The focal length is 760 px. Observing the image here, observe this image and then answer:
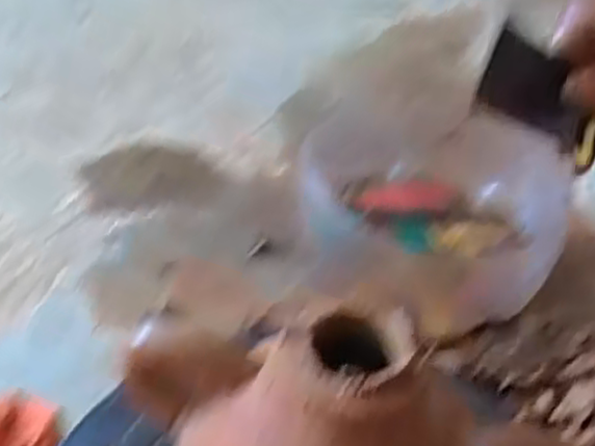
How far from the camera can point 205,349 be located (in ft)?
1.097

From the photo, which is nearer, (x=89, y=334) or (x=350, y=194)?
(x=89, y=334)

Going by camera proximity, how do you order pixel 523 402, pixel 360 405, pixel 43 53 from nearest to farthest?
pixel 360 405 < pixel 523 402 < pixel 43 53

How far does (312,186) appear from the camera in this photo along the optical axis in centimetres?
65.1

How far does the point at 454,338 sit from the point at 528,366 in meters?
0.067

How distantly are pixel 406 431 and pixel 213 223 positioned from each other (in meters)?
0.524

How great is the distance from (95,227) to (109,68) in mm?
395

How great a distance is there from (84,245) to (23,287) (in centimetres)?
7.4

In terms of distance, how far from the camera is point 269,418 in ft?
0.982

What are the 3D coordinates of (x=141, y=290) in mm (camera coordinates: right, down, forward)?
(-144, 62, 696)

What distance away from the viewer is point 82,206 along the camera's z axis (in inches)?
30.79

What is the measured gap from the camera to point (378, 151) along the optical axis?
83.7 cm

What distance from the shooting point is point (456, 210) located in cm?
78.9

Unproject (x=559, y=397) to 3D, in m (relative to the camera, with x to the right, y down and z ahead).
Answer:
(0.214, 0.143, 0.624)

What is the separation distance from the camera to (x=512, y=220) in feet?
2.535

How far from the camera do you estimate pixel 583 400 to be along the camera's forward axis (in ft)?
2.006

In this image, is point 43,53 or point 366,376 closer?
point 366,376

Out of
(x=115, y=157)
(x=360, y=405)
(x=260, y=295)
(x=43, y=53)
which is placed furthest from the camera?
(x=43, y=53)

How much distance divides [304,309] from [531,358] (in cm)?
20.7

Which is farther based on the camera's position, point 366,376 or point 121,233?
point 121,233

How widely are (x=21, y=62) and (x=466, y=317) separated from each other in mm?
778

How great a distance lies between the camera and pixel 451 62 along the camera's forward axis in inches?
49.34

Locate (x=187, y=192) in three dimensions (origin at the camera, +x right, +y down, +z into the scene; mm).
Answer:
(-119, -32, 816)
